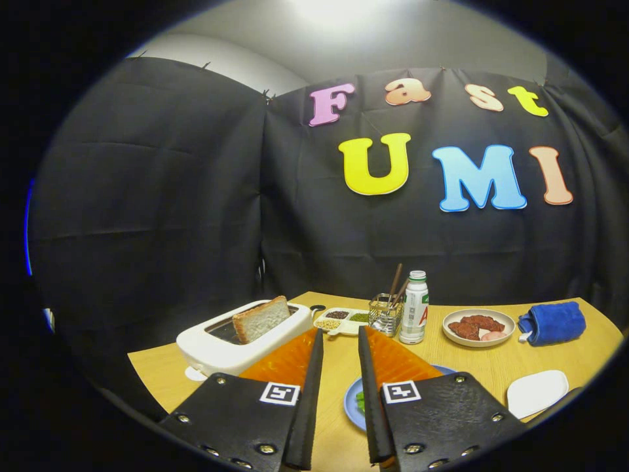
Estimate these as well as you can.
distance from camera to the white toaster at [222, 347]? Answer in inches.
7 inches
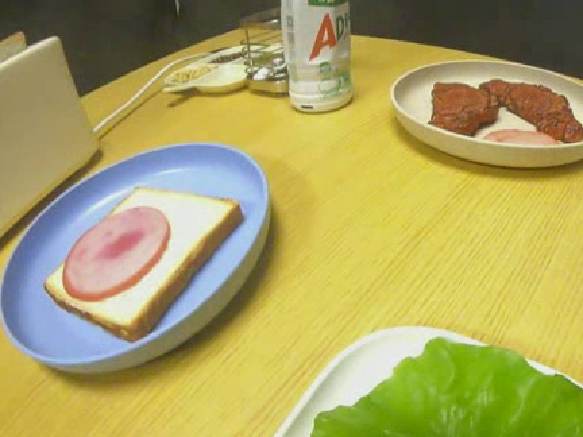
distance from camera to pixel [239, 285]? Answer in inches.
9 inches
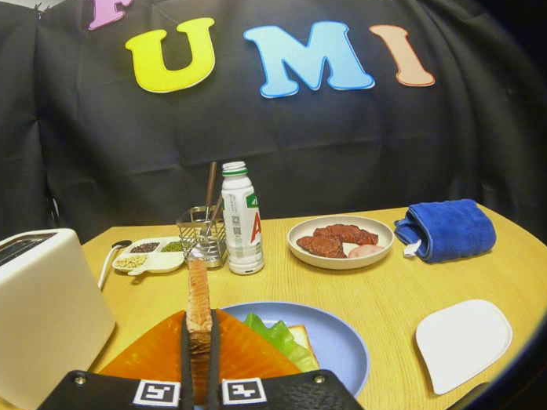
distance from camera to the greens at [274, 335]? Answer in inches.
9 inches
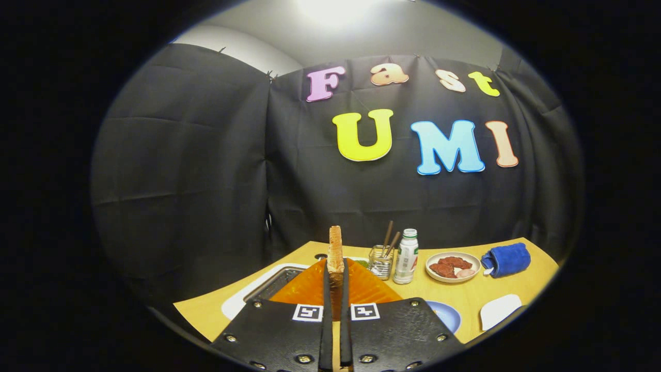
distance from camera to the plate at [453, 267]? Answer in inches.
16 inches
